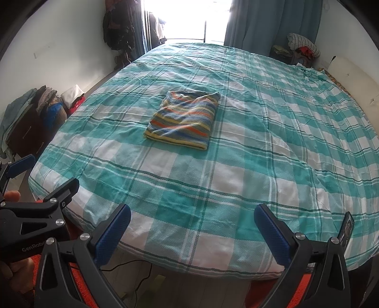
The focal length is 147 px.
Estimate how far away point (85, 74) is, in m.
1.40
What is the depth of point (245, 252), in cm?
23.9
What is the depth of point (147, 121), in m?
0.45
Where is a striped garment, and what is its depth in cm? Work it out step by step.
Location: (185, 120)
Edges: (158, 109), (213, 123)
Size in the image = sqrt((213 - 158)^2 + (123 - 109)^2) = 57 px
Real size ≈ 17.5 cm
Depth = focal length * real size / size in the image = 147 * 17.5 / 57 = 45.1 cm
